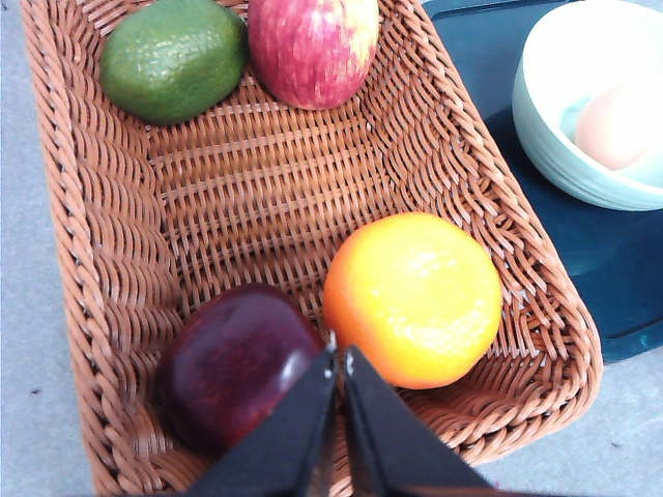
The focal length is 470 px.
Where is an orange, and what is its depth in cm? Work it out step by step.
Pixel: (412, 295)
Edge pixels: (343, 243), (484, 351)
Span in pixels = sqrt((484 - 343)^2 + (351 - 243)^2) = 178 px
Actual span ≈ 7.4 cm
Distance from the camera = focal length * actual span / span in pixels = 470 * 7.4 / 178 = 19.5 cm
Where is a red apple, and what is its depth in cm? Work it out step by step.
Pixel: (312, 46)
Edge pixels: (251, 54), (374, 54)
Span in pixels = 374 - 251 = 123 px
Actual span ≈ 6.6 cm
Distance from the camera = focal length * actual span / span in pixels = 470 * 6.6 / 123 = 25.2 cm
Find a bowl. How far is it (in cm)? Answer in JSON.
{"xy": [587, 47], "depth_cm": 30.8}
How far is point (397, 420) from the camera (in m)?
0.088
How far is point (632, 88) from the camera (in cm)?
31.7
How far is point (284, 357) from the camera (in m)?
0.171
